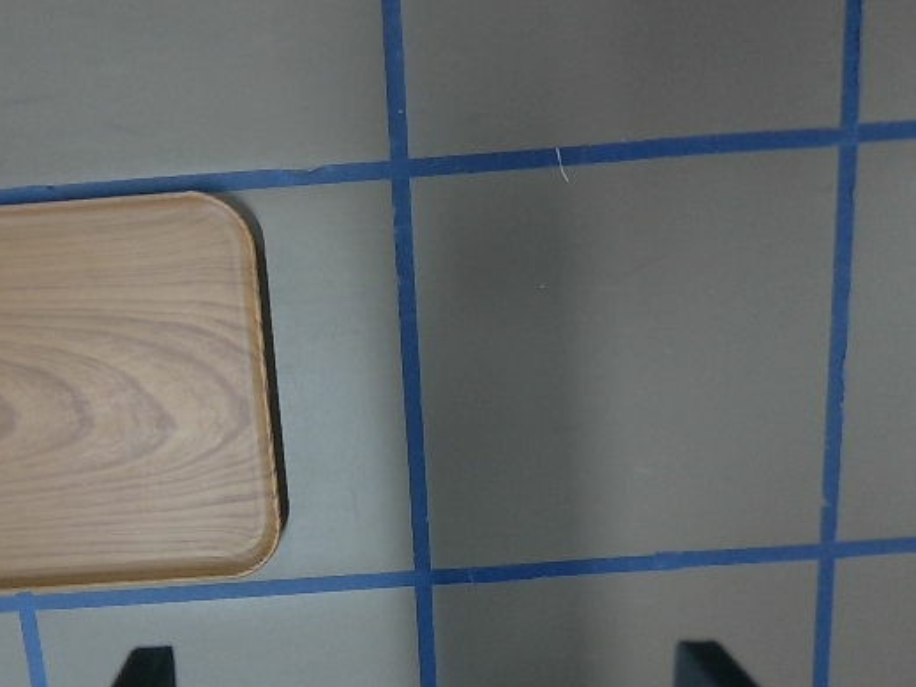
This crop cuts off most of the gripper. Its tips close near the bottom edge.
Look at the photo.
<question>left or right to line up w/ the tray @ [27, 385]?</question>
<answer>Left.</answer>
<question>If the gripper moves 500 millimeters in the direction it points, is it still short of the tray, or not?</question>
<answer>Nope.</answer>
